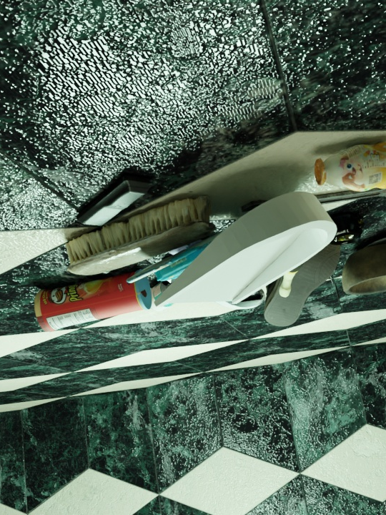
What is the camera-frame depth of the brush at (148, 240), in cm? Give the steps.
Edge pixels: (69, 262), (210, 212)
Physical size across the view: about 23.4 cm
Apparent size = sqrt((210 - 69)^2 + (262 - 212)^2) = 150 px
Focal length: about 660 px
Distance = focal length * physical size / apparent size = 660 * 23.4 / 150 = 103.0 cm
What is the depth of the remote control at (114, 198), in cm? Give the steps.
Edge pixels: (81, 224), (146, 175)
Physical size across the view: about 11.5 cm
Apparent size = sqrt((146 - 81)^2 + (224 - 175)^2) = 81 px
Distance = focal length * physical size / apparent size = 660 * 11.5 / 81 = 93.7 cm
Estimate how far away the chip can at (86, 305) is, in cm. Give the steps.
Edge pixels: (34, 313), (151, 290)
Physical size across the view: about 23.5 cm
Apparent size = sqrt((151 - 34)^2 + (313 - 290)^2) = 119 px
Distance = focal length * physical size / apparent size = 660 * 23.5 / 119 = 130.3 cm
